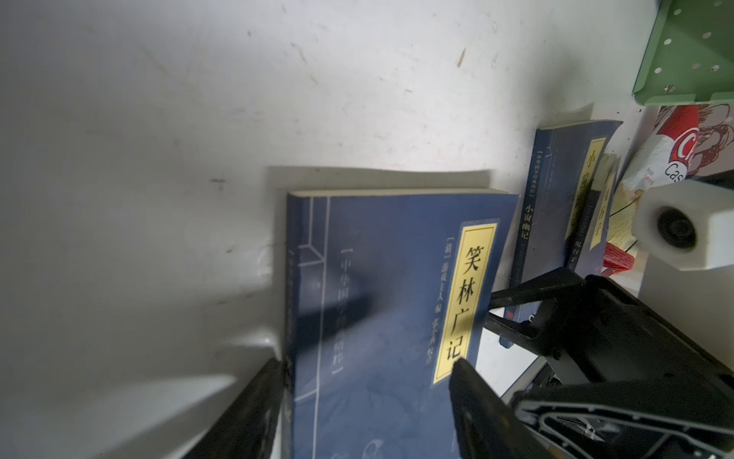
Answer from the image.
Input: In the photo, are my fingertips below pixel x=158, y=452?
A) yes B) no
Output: B
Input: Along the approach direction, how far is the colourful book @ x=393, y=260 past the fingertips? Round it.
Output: 1 inch
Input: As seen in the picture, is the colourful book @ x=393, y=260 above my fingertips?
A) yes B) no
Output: A
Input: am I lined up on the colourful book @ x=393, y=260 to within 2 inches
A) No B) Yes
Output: B
